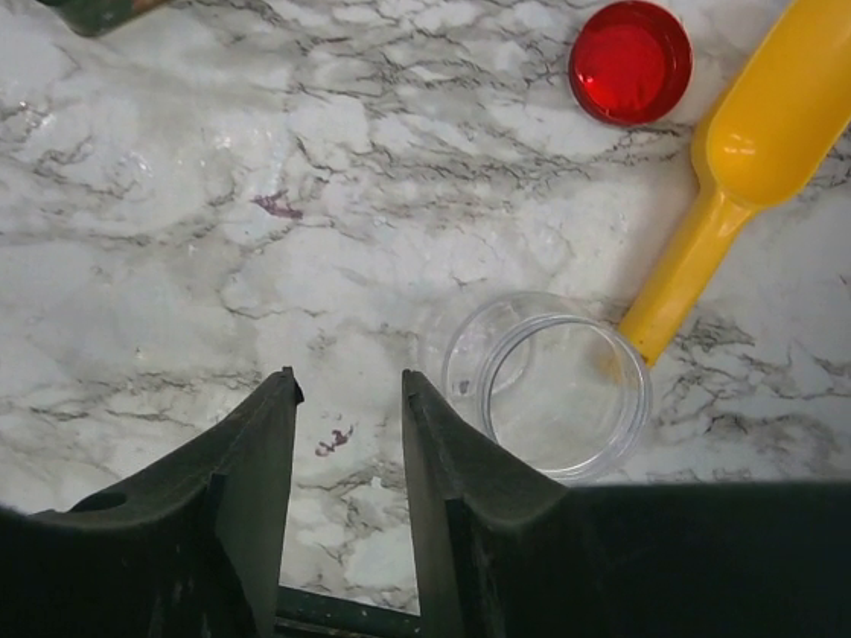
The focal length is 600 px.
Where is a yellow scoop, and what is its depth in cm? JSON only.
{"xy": [754, 137], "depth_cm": 29.4}
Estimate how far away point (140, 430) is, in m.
0.327
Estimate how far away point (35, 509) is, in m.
0.327
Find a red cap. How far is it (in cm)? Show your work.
Location: (629, 61)
Endpoints: (631, 0), (631, 125)
Size in pixels = 125 - 0 = 125 px
Real size: about 6.4 cm
Distance from the camera = focal length * real size / size in pixels = 600 * 6.4 / 125 = 30.7 cm
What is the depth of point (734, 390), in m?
0.350
